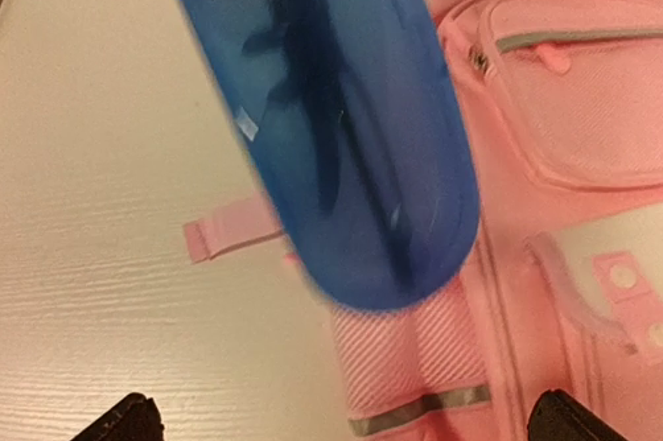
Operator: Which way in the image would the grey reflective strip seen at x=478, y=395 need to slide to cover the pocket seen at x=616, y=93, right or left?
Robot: right
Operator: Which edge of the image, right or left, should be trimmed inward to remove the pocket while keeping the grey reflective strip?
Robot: right
